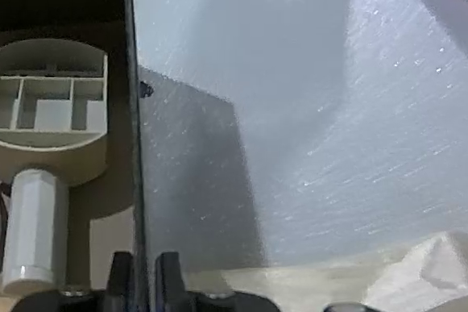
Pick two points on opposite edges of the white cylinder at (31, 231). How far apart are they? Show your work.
Physical size: about 2.0 cm
Edge pixels: (7, 229), (67, 235)
Apparent size = sqrt((67 - 7)^2 + (235 - 229)^2) = 60 px
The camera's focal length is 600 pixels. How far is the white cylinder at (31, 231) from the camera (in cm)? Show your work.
Distance from the camera = focal length * physical size / apparent size = 600 * 2.0 / 60 = 20.0 cm
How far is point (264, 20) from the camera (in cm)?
28.6
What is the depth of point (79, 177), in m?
0.210
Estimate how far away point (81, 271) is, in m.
0.196
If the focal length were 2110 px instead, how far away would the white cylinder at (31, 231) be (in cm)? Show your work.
Distance from the camera = focal length * physical size / apparent size = 2110 * 2.0 / 60 = 70.3 cm
